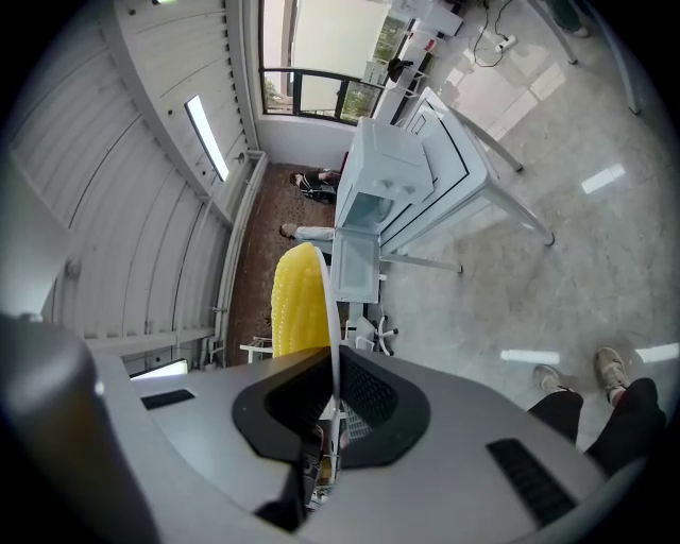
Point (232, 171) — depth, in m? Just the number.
2.52

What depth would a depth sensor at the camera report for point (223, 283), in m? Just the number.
2.28

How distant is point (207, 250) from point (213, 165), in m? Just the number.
1.41

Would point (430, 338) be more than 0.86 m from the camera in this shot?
yes

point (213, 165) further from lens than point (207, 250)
no

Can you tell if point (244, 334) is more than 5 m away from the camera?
no

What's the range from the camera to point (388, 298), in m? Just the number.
2.26

